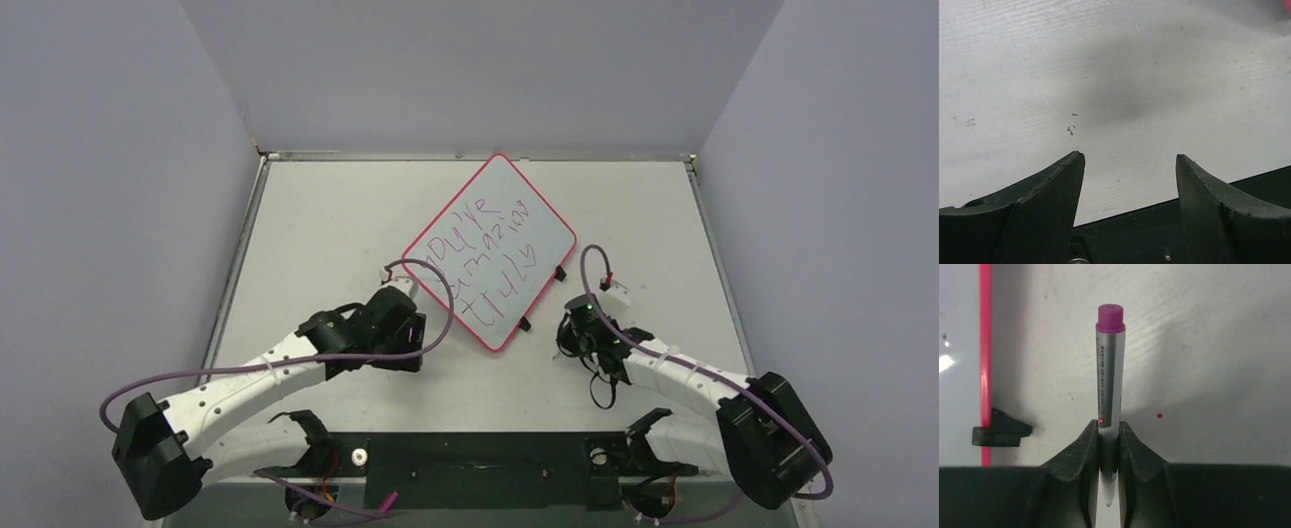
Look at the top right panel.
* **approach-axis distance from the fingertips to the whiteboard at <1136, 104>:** 0.080m
